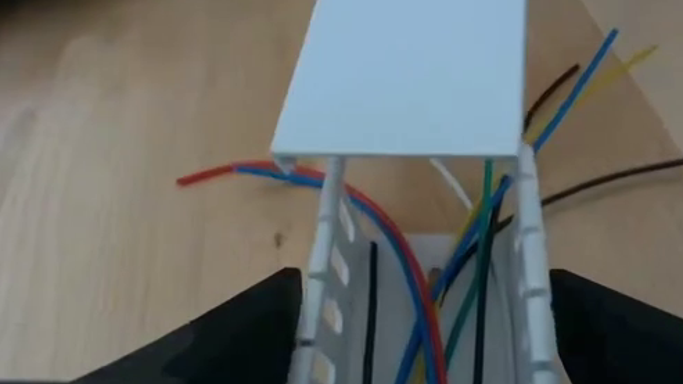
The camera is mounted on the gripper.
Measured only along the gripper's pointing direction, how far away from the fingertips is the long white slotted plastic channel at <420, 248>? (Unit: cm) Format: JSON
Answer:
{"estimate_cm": 4}
